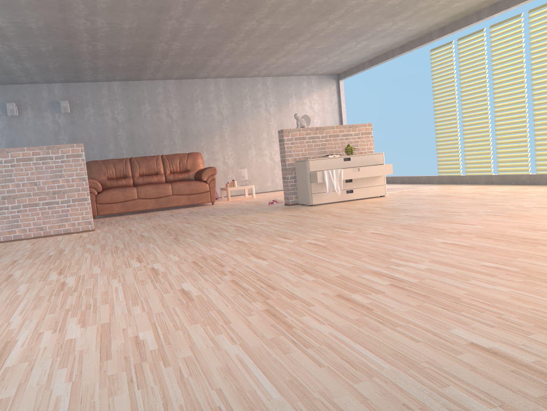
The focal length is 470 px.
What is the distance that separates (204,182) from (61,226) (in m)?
2.99

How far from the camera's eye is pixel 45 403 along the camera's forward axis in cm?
130

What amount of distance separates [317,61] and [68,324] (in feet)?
26.1

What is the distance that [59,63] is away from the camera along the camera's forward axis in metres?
7.38

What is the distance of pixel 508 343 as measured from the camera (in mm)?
1392

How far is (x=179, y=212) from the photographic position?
7214 millimetres

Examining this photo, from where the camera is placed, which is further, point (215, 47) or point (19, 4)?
point (215, 47)

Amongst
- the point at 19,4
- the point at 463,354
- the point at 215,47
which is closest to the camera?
the point at 463,354

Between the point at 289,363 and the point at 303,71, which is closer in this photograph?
the point at 289,363

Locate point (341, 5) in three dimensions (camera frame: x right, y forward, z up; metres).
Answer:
(0.85, 5.90, 2.49)

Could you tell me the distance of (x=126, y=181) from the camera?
8222 mm

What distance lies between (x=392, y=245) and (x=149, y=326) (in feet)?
5.63

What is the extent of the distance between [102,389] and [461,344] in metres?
1.06

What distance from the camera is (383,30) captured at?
730 centimetres

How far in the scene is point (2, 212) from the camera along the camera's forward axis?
538 cm

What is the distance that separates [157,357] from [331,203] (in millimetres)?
4939

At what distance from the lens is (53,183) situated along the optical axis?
218 inches

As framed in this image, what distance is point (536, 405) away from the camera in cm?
105

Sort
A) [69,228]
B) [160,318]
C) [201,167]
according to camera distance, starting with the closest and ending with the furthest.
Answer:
[160,318] < [69,228] < [201,167]

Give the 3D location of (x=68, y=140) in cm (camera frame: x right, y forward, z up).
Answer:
(-386, 892, 122)

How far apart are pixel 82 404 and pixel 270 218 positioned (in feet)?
13.4

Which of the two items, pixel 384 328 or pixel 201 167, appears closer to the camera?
pixel 384 328

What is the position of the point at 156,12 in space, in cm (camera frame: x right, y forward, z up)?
(-136, 551, 224)
